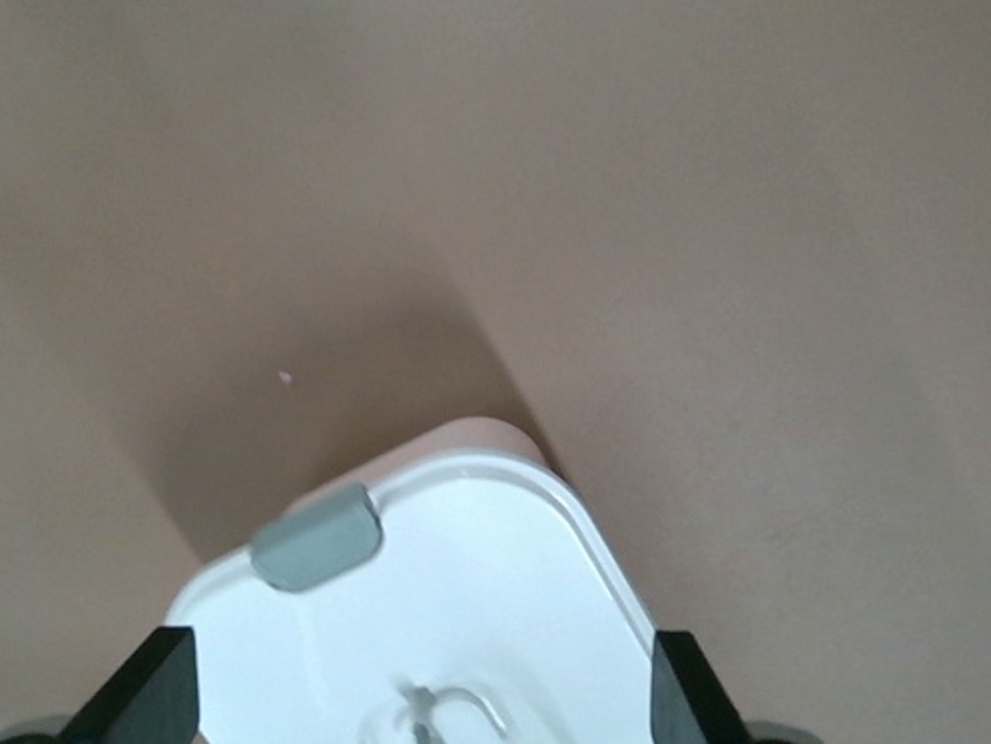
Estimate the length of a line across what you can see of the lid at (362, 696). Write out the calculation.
Physical span: about 23.7 cm
Edge pixels: (208, 739), (647, 618)
Span in pixels = sqrt((647 - 208)^2 + (739 - 618)^2) = 455 px
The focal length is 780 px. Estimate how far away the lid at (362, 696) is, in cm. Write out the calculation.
Depth = focal length * physical span / span in pixels = 780 * 23.7 / 455 = 40.6 cm
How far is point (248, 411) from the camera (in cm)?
51.4
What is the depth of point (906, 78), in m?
0.444
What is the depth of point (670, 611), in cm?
54.3
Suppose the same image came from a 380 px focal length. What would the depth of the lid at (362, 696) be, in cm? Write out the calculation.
Depth = focal length * physical span / span in pixels = 380 * 23.7 / 455 = 19.8 cm
